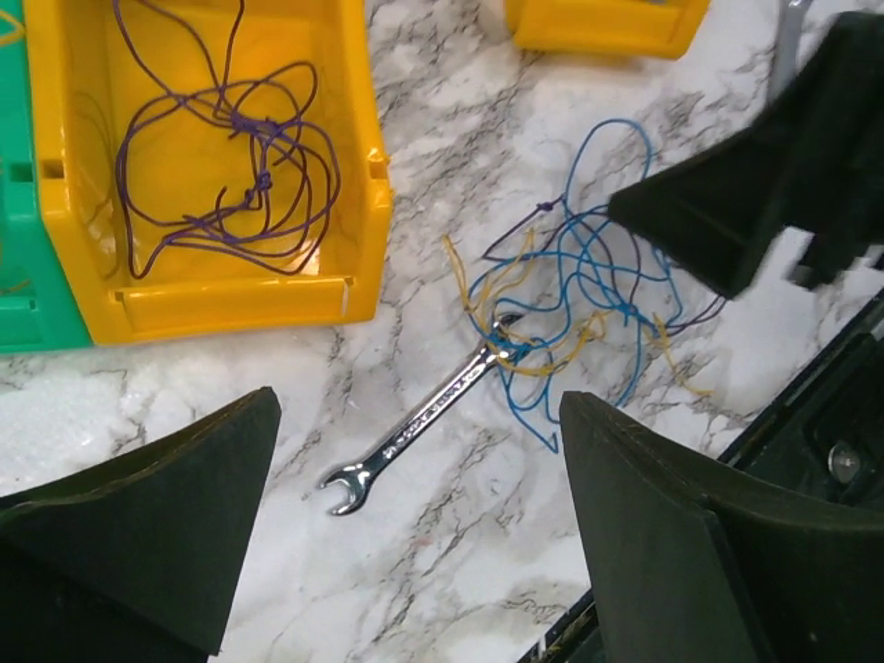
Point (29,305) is 4cm above the table.
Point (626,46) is 3cm above the table.
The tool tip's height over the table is 14cm.
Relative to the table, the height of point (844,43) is 18cm.
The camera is 29cm above the table.
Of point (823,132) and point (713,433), point (713,433) is lower.
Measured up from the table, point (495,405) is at 0cm.
